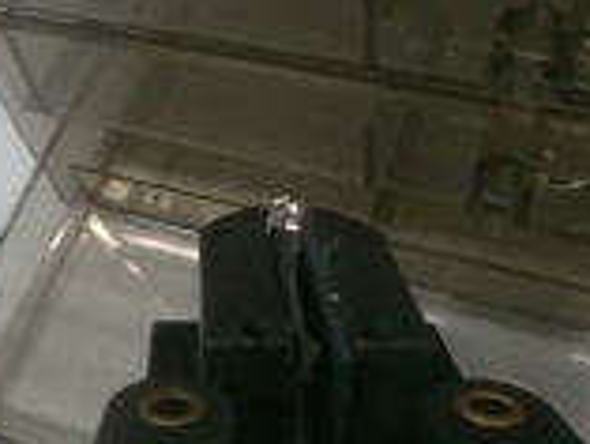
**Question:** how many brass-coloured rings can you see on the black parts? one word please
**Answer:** two

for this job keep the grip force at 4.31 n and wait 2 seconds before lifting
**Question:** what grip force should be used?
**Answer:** 4.31 n

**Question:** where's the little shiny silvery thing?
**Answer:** at the tip of the black gripper

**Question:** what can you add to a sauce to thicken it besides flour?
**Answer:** cornstarch mixed with water

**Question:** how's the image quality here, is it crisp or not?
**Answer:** soft and blurry

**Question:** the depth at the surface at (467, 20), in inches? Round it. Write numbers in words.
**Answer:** Five inches.

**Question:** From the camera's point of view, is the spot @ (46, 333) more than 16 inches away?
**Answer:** No.

